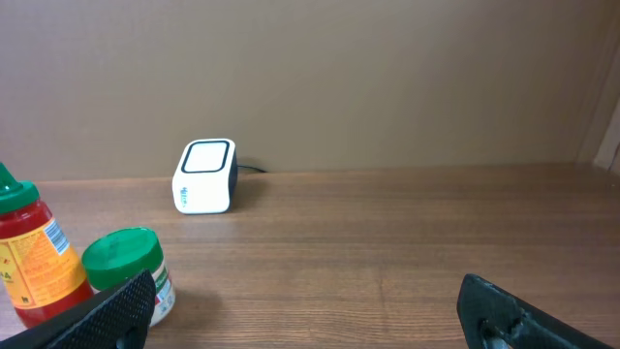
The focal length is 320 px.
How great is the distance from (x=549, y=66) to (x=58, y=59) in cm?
88.0

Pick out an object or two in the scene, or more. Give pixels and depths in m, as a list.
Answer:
- scanner (204, 176): 0.494 m

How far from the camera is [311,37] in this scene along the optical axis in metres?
0.540

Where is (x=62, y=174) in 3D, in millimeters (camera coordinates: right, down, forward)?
(-520, 1, 662)

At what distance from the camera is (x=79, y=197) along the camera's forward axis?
0.585m

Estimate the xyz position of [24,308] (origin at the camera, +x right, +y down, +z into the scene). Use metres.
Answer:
(-0.251, 0.120, 0.277)

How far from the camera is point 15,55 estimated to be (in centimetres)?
56.0

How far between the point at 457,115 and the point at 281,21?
366 mm

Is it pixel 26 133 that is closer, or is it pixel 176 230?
pixel 176 230

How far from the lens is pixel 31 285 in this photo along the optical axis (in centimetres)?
27.1

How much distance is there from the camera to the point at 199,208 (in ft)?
1.651

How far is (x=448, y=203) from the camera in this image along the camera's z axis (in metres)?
0.507

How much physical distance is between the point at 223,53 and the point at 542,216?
576 mm

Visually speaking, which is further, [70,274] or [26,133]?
[26,133]

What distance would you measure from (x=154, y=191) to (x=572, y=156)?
82.4cm

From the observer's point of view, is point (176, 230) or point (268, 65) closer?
point (176, 230)

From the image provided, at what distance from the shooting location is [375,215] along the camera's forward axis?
48.3 cm

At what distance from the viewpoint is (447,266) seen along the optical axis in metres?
0.375
